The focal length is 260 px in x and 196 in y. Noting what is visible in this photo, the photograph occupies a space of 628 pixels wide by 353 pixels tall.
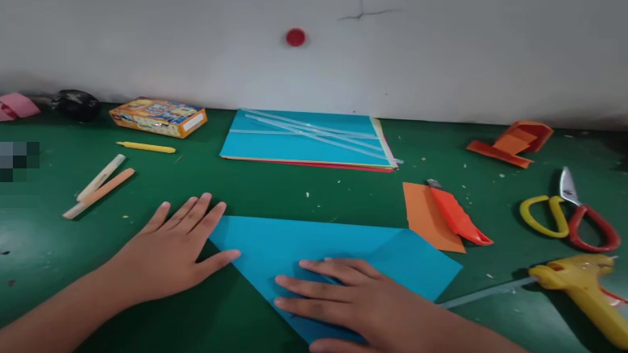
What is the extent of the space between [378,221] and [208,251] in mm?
232

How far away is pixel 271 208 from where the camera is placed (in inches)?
14.29

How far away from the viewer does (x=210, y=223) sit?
31.6 centimetres

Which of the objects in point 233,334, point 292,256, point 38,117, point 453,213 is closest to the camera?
point 233,334

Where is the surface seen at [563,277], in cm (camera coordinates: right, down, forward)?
(27.7, 15.0, 32.7)

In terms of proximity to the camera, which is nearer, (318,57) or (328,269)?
(328,269)

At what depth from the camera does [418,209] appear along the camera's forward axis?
402mm

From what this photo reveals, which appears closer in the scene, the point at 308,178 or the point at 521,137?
the point at 308,178

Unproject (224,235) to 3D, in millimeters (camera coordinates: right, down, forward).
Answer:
(-114, 99, 315)

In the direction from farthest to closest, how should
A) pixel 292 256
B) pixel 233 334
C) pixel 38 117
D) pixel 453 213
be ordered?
pixel 38 117 → pixel 453 213 → pixel 292 256 → pixel 233 334

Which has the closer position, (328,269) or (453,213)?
(328,269)

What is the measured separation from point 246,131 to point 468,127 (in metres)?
0.501

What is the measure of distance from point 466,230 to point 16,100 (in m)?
0.824

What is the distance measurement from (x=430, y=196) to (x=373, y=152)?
139 millimetres

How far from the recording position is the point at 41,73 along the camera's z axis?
49.3cm

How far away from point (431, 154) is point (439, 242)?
24.4cm

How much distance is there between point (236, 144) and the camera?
0.455 metres

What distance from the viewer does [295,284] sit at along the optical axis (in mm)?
268

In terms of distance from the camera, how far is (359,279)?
267mm

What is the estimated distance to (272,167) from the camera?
17.15 inches

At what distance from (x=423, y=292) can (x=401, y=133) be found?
0.403m

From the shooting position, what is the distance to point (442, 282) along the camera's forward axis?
0.312 m

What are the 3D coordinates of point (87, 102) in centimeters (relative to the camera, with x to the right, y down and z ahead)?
(-42.9, -18.8, 43.9)
